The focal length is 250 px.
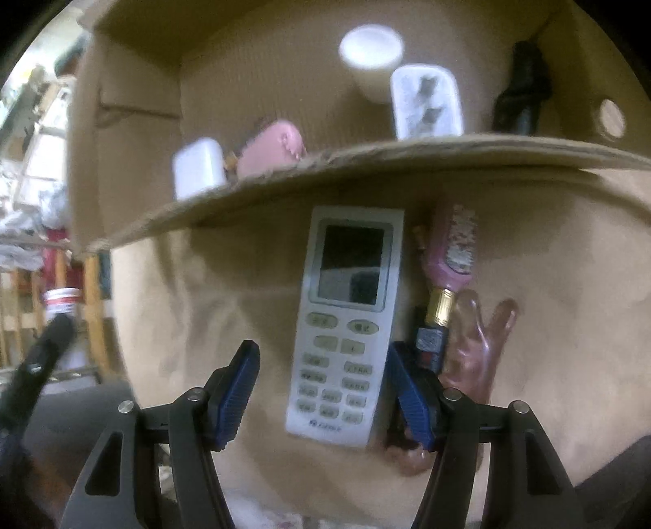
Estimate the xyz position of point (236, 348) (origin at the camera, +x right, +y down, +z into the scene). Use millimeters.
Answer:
(-55, 42, 147)

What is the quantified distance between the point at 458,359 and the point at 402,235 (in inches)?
2.59

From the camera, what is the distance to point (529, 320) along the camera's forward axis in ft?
0.302

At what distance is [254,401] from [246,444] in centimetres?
4.3

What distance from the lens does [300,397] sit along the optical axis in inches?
4.95

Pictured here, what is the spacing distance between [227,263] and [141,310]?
0.124 m

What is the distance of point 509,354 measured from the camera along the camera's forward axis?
9.5 centimetres

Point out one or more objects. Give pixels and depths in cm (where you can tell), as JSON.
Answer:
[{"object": "white case", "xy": [198, 168], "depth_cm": 13.5}, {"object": "white charger", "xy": [426, 103], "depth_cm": 7.3}, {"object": "pink pouch", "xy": [271, 147], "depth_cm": 11.6}, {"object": "gold-and-black lipstick", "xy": [431, 326], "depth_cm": 10.1}, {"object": "pink bottle", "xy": [454, 248], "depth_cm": 9.6}, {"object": "white bottle", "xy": [371, 55]}]

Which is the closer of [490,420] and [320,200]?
[490,420]

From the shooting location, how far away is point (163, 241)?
0.174 meters

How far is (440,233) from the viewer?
0.101 metres

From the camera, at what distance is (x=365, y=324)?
109 mm

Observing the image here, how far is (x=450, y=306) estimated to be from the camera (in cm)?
9.8

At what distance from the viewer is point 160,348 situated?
0.179m

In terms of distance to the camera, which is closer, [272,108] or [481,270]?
[481,270]

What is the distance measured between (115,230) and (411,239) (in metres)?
0.163

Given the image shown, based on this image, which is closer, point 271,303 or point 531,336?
point 531,336

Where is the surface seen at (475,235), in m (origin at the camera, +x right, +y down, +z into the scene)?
(0.072, -0.022, 0.101)
